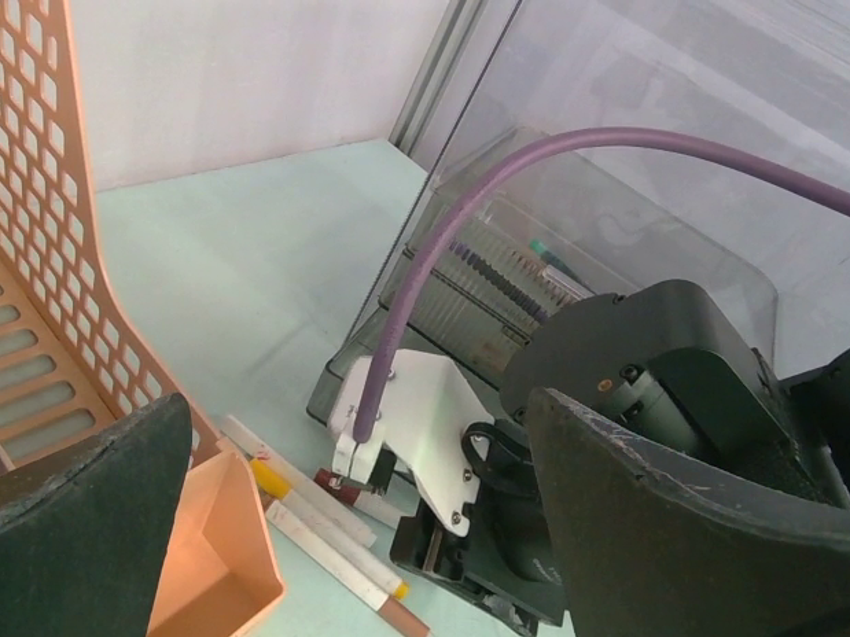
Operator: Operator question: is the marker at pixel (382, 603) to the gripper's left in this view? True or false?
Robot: False
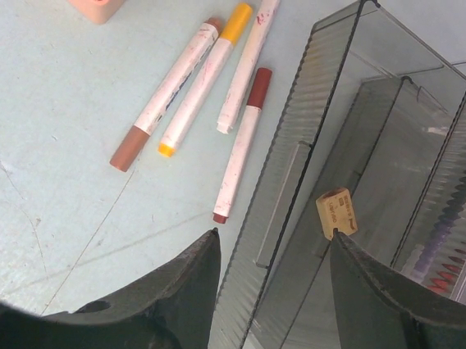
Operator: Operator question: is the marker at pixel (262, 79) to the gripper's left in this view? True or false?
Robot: True
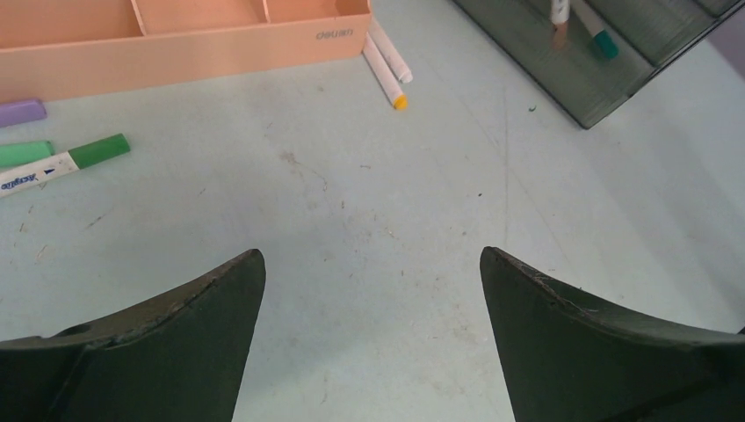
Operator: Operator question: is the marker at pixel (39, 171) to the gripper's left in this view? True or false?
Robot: True
